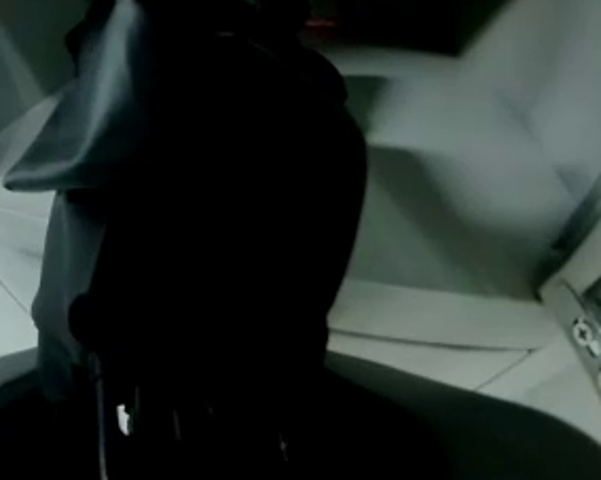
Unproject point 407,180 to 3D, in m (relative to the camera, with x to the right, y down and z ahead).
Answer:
(0.046, -0.024, 0.141)

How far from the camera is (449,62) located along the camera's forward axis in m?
0.252

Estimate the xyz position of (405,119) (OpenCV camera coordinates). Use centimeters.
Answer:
(6.2, -6.5, 18.0)

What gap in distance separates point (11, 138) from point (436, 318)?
230 mm

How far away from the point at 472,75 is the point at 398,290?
8.48 inches

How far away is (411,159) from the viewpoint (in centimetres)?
15.2

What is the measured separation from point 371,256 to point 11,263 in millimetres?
183

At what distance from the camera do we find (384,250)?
0.373 ft

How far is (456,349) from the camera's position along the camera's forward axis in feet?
0.431

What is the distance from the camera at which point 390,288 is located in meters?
0.105

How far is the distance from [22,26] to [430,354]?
0.295 metres

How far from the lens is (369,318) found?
118mm

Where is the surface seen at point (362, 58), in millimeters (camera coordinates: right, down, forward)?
(60, -148, 251)

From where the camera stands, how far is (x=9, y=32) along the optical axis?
0.117 meters

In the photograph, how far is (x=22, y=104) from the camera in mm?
146

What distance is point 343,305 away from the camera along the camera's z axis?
0.113 m
